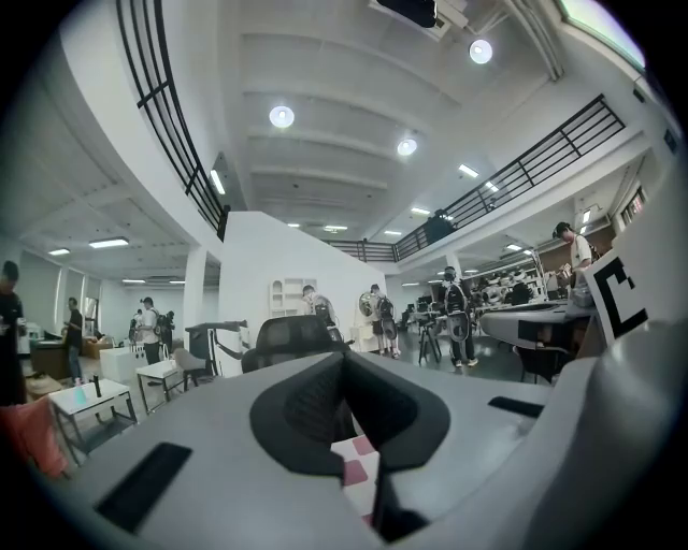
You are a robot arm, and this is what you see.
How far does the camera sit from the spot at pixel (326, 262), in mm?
3908 mm

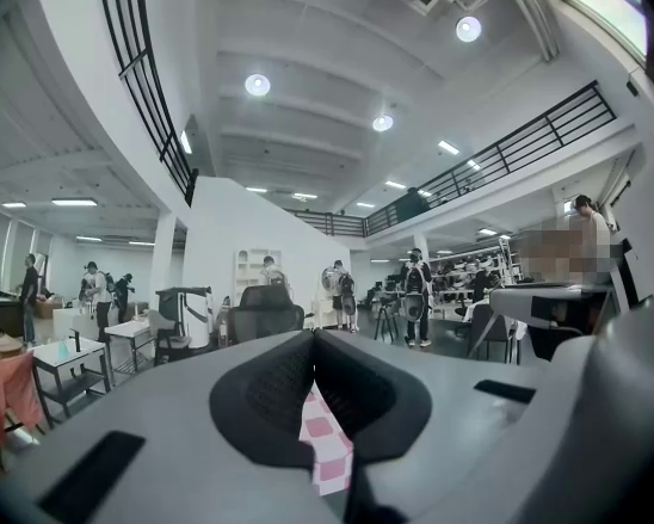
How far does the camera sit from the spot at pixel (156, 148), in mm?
1734 mm

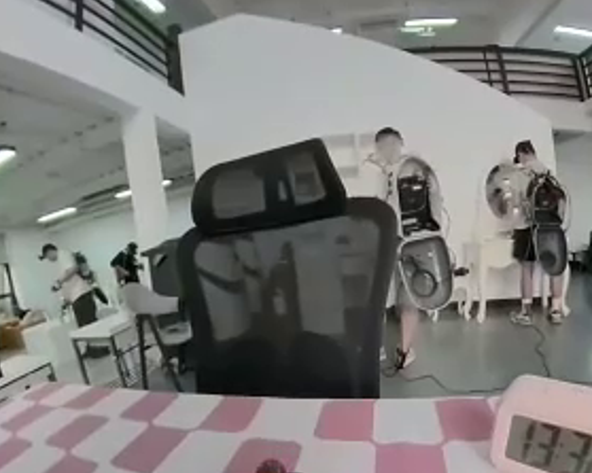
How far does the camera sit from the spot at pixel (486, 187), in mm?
3294 mm

